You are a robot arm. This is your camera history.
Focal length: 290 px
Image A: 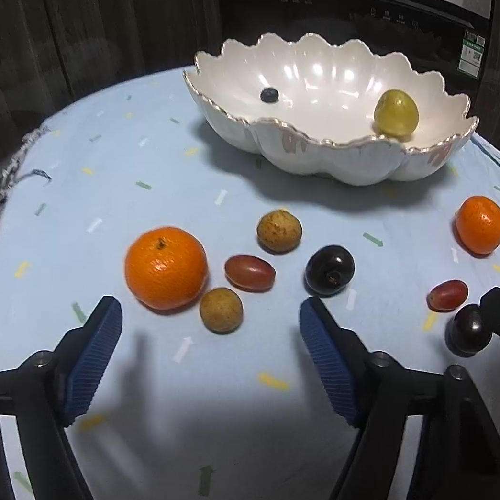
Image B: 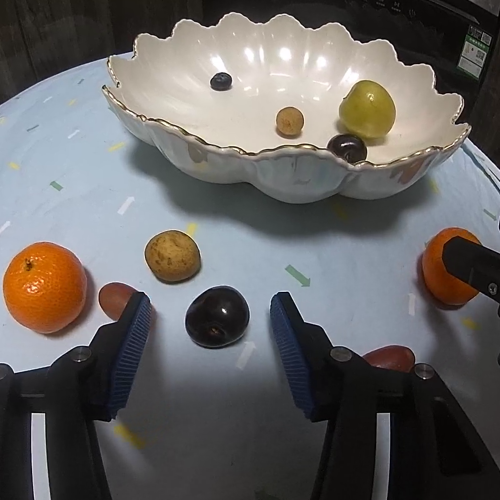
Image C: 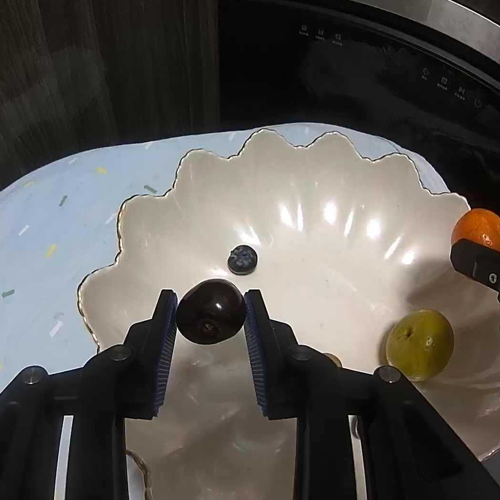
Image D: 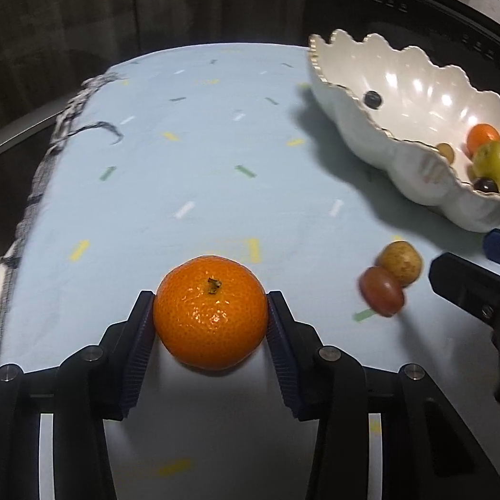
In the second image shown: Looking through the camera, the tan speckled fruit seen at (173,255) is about 0.138 metres away.
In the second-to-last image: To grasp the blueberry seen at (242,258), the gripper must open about 0.022 metres.
